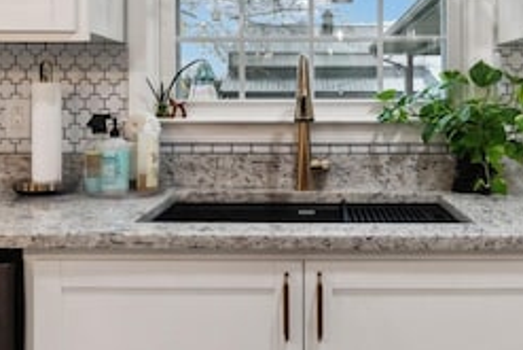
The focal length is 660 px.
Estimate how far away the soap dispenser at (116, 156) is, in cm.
189.6
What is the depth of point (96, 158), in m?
1.90
